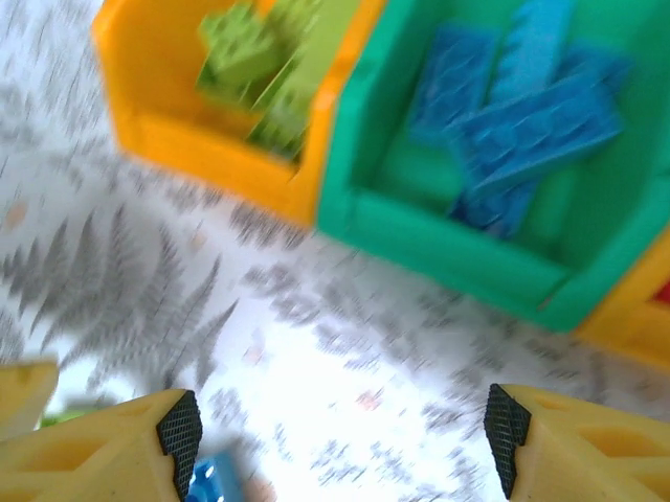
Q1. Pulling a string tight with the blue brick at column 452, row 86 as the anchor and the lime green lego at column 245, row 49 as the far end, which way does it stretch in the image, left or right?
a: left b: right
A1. a

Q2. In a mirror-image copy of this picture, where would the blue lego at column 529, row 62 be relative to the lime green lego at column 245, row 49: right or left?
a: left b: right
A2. a

